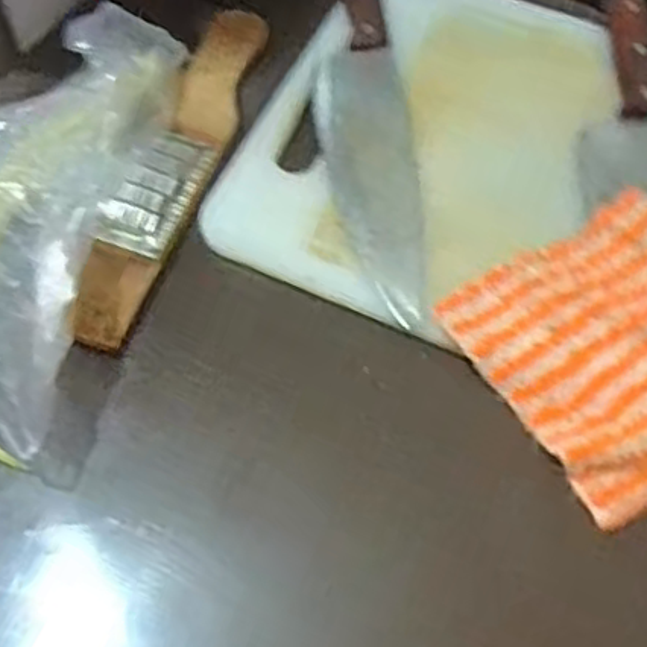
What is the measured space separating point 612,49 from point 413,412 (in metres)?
0.298

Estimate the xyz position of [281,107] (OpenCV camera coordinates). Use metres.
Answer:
(-0.030, -0.153, 0.645)

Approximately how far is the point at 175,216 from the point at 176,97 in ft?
0.328

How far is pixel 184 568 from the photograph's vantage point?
516mm

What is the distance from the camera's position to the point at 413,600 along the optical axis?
0.562 meters

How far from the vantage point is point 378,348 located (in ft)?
1.875

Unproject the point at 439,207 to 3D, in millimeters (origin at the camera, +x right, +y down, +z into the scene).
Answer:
(75, -75, 602)

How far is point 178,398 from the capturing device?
0.557m

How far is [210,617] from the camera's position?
515mm

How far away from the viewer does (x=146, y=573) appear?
51.0 centimetres

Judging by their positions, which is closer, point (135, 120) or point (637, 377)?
point (637, 377)

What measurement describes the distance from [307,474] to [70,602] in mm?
157

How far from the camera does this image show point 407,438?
1.868ft

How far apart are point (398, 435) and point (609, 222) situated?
0.611ft

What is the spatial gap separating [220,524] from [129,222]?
0.683 ft

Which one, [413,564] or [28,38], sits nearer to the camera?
[413,564]

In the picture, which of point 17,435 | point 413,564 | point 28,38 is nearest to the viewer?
point 17,435

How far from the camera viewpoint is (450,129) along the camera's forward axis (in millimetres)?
624

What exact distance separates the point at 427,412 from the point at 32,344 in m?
0.244

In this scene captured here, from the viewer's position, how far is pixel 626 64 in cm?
64.7

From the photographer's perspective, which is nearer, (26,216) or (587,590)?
(26,216)

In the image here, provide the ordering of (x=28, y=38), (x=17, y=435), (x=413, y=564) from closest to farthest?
1. (x=17, y=435)
2. (x=413, y=564)
3. (x=28, y=38)

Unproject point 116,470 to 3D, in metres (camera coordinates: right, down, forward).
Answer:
(-0.124, 0.088, 0.532)
